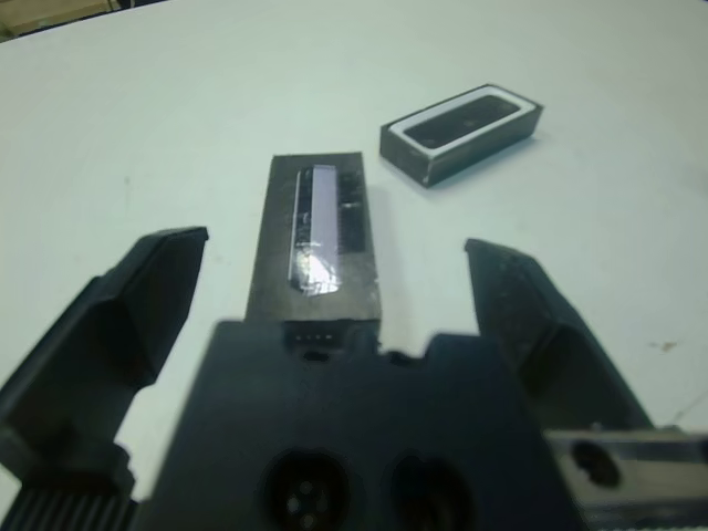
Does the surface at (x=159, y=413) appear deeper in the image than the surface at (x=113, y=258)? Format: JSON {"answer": false}
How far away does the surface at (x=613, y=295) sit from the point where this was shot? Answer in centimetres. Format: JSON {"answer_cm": 15.2}
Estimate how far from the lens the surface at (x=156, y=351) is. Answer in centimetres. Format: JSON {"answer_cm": 8.3}
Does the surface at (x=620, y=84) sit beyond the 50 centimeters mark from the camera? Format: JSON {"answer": false}
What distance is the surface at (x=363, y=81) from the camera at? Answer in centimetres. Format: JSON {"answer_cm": 30.2}
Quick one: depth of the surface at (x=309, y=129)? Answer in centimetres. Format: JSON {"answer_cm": 25.4}
